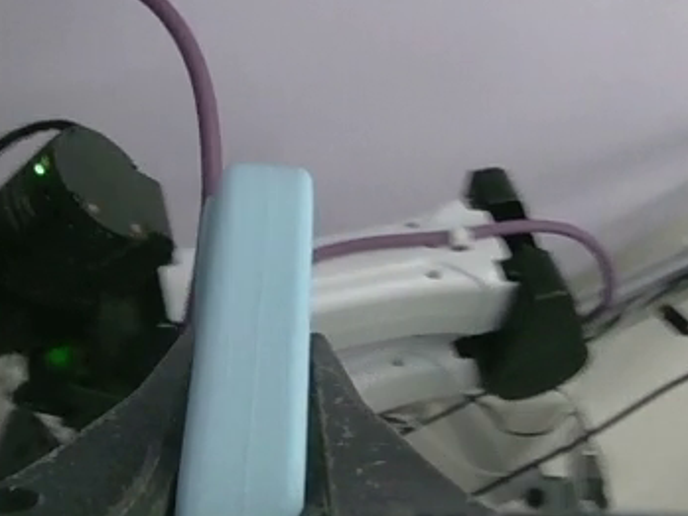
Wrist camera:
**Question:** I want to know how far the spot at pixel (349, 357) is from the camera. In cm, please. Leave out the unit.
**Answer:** 47.1

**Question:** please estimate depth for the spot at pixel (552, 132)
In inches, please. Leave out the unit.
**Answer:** 32.4

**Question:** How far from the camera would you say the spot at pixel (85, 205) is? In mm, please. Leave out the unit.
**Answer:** 323

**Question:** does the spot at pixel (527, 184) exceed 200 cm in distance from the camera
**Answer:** No.

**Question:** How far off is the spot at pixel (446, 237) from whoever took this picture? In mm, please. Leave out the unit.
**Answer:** 444

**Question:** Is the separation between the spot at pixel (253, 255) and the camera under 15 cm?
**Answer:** Yes.

